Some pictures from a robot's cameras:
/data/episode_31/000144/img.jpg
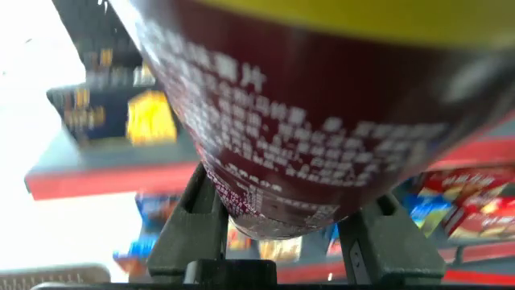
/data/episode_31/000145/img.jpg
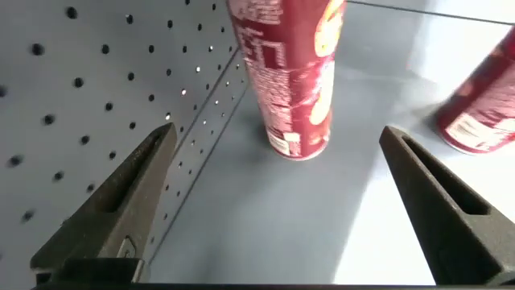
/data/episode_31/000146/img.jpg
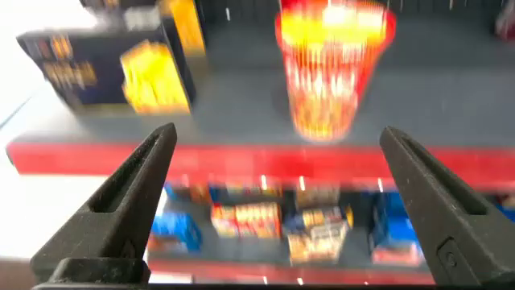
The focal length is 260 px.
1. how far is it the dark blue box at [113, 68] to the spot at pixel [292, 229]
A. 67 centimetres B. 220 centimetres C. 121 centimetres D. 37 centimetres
D. 37 centimetres
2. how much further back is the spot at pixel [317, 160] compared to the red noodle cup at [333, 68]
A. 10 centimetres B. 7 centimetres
B. 7 centimetres
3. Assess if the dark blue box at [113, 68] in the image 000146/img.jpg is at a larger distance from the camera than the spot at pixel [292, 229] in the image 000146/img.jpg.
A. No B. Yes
A. No
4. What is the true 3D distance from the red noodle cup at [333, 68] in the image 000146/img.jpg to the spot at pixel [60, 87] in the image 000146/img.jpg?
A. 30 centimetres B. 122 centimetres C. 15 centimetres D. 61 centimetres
A. 30 centimetres
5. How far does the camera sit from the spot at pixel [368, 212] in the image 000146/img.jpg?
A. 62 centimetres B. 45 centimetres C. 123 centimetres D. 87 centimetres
A. 62 centimetres
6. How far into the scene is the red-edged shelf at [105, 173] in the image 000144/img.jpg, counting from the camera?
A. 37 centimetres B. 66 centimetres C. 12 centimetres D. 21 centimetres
A. 37 centimetres
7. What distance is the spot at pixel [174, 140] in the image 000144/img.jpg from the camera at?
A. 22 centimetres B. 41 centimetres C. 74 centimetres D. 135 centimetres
B. 41 centimetres
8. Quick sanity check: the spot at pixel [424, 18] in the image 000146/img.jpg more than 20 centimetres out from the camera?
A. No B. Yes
B. Yes
